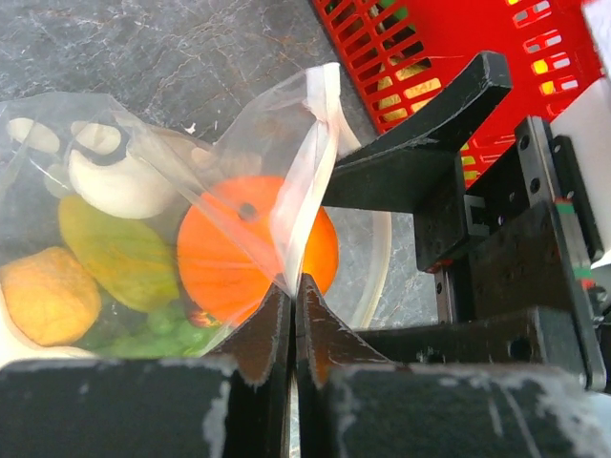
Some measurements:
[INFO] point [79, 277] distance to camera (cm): 26.7
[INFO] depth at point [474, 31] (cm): 29.5
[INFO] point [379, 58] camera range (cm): 37.8
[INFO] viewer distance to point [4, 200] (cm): 27.3
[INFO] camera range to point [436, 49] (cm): 32.7
